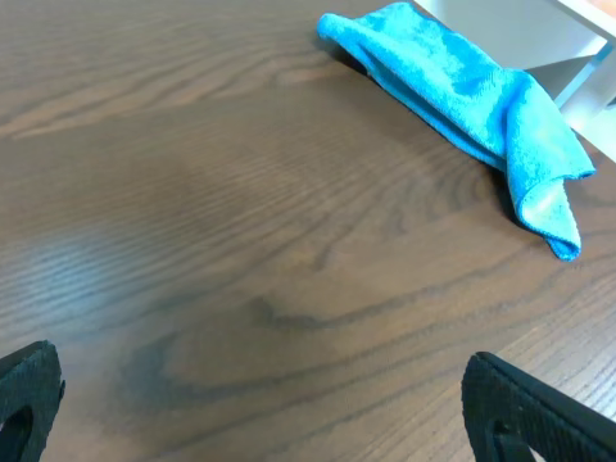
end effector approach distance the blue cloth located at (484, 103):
311 mm.
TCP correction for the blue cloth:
Right by 198 mm, up by 20 mm.
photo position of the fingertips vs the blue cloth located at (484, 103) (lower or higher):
Lower.
